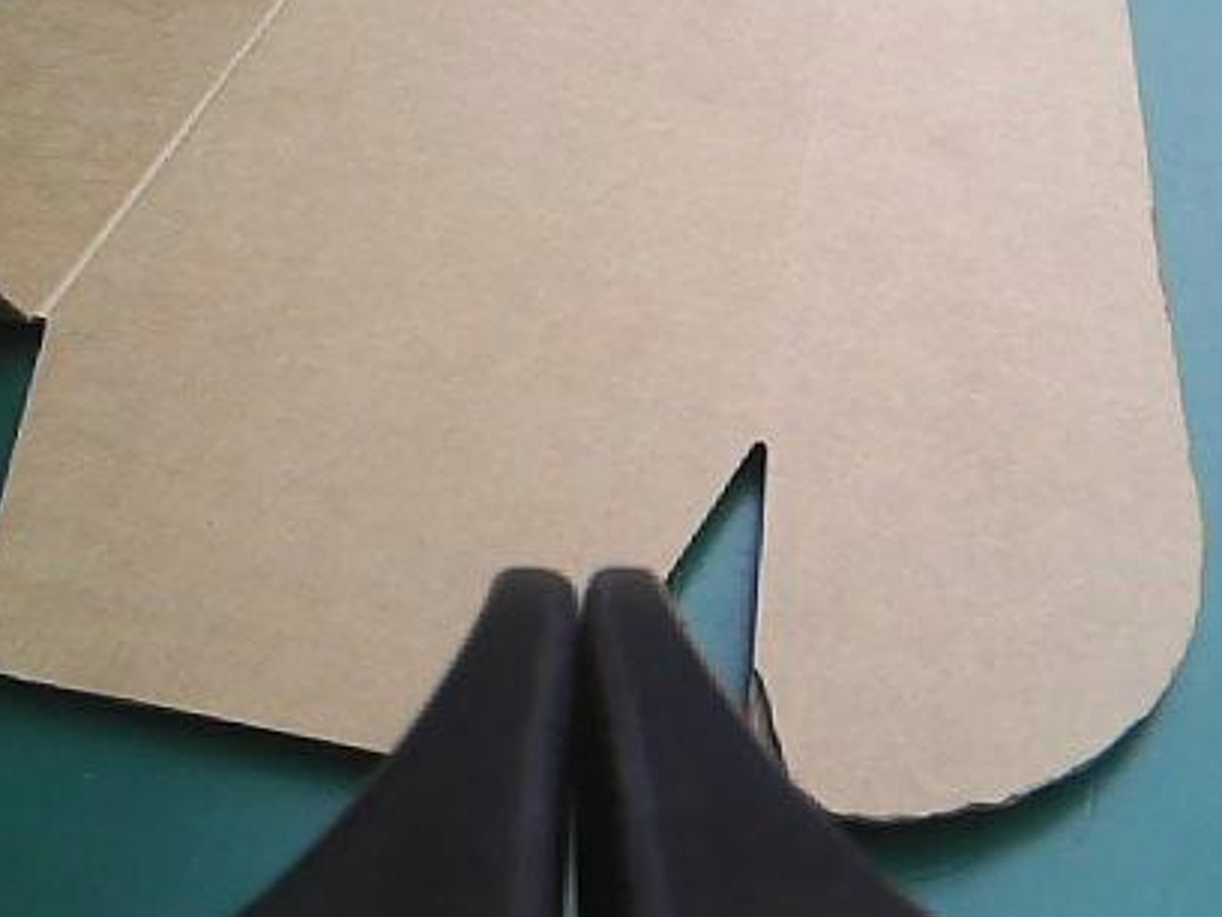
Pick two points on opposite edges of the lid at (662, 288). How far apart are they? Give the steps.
Real size ≈ 28.0 cm
Edge pixels: (128, 217), (1173, 357)
Apparent size = √((1173 - 128)² + (357 - 217)²) = 1054 px
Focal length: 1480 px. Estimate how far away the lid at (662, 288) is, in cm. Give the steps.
Depth = focal length · real size / apparent size = 1480 · 28.0 / 1054 = 39.3 cm
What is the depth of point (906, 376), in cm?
37.4
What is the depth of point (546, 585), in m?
0.113
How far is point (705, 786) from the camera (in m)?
0.085
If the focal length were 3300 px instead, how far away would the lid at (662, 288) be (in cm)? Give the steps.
Depth = focal length · real size / apparent size = 3300 · 28.0 / 1054 = 87.7 cm
